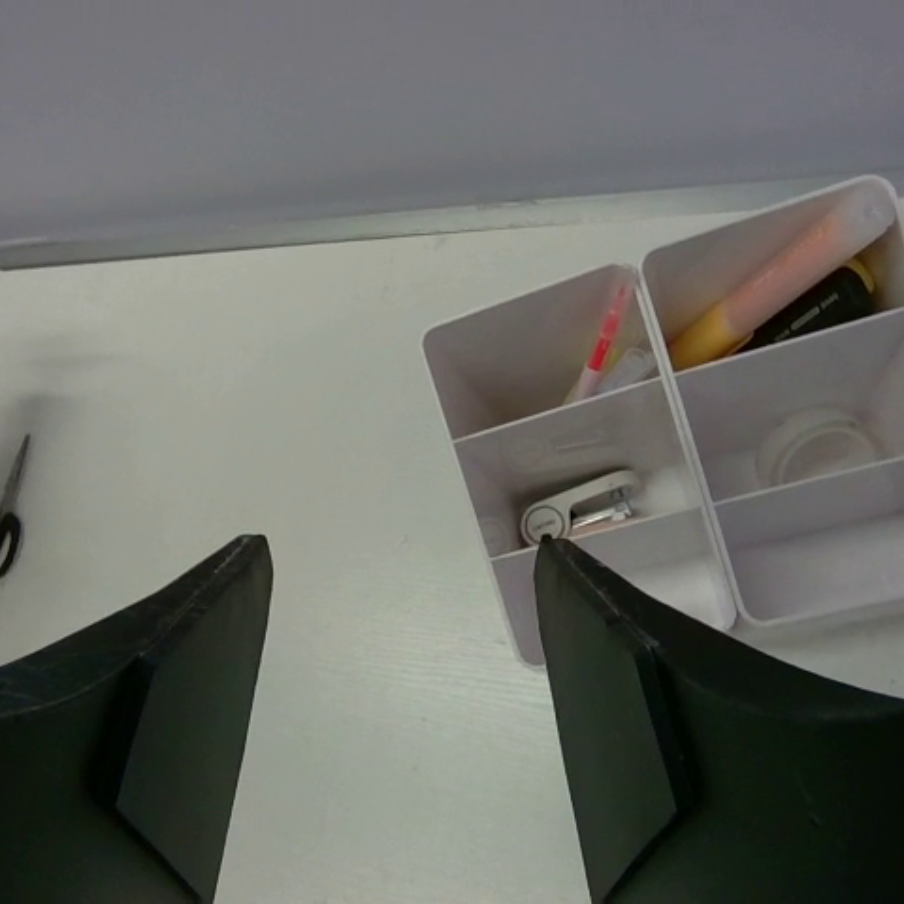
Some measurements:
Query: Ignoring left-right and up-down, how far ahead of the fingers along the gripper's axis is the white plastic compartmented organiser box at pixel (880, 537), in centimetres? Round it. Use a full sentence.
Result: The fingertips would draw level with the white plastic compartmented organiser box at pixel (880, 537) after a forward move of 12 centimetres.
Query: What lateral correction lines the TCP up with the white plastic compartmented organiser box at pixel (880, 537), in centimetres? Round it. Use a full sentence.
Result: The left/right gap between the gripper fingers and the white plastic compartmented organiser box at pixel (880, 537) measures 23 centimetres to the right.
